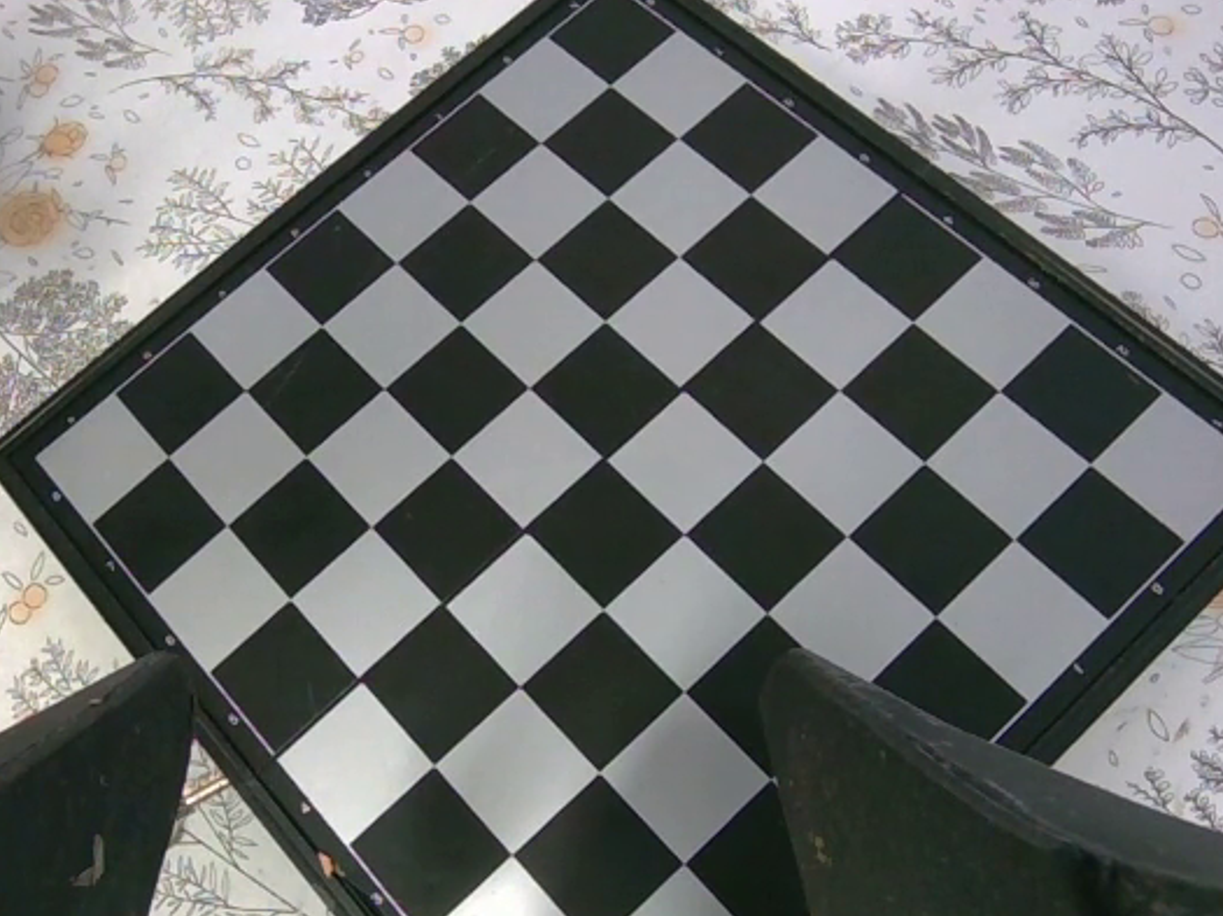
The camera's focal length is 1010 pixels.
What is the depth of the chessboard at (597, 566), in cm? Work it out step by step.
Actual size ≈ 30.9 cm
Endpoints: (283, 832), (1004, 224)
Size in the image = sqrt((1004 - 283)^2 + (832 - 224)^2) = 943 px
Depth = focal length * actual size / size in the image = 1010 * 30.9 / 943 = 33.1 cm
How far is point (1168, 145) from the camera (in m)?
0.363
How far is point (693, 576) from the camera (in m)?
0.315
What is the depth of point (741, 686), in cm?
30.4
